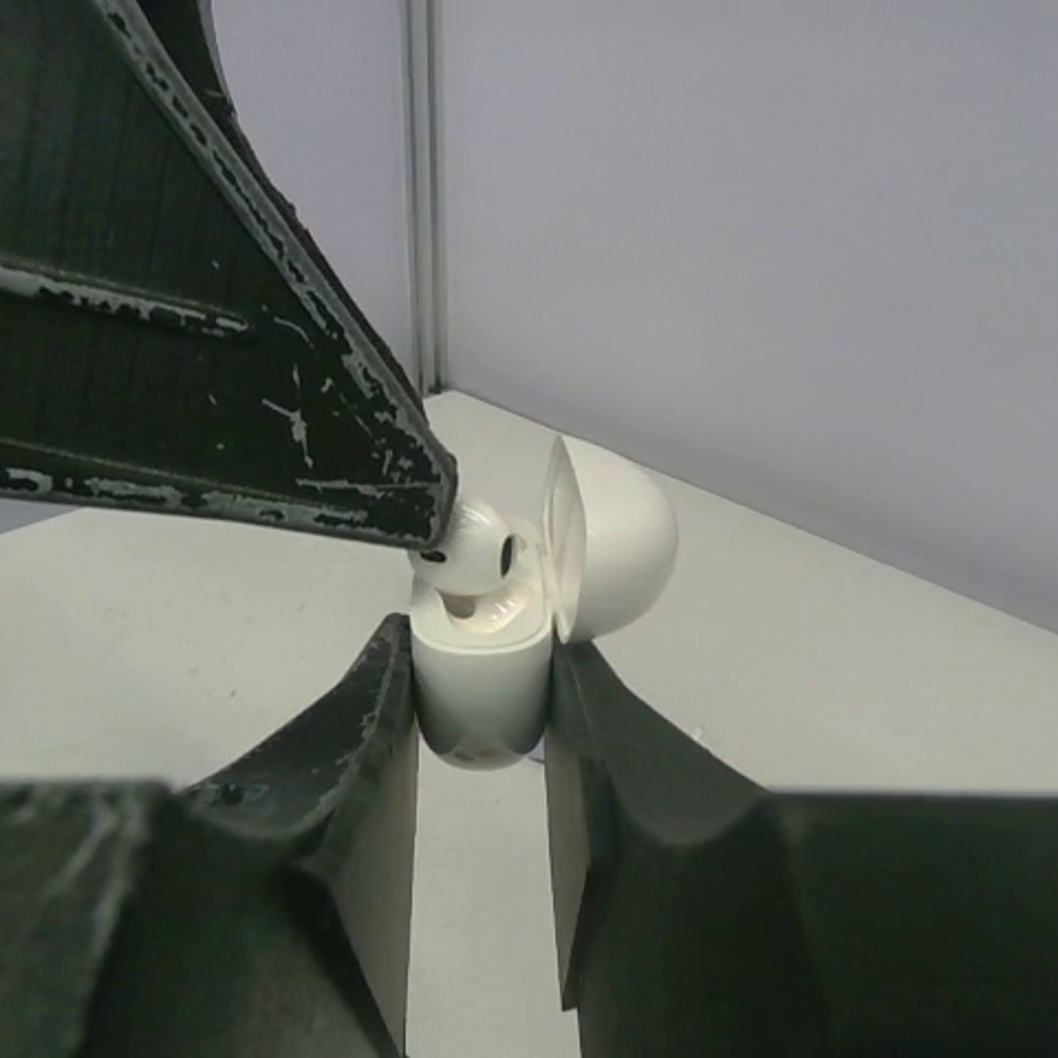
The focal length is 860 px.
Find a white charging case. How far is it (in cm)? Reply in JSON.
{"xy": [591, 571], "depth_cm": 11.4}
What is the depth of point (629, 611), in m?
0.122
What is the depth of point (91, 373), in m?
0.101
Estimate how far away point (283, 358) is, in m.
0.106
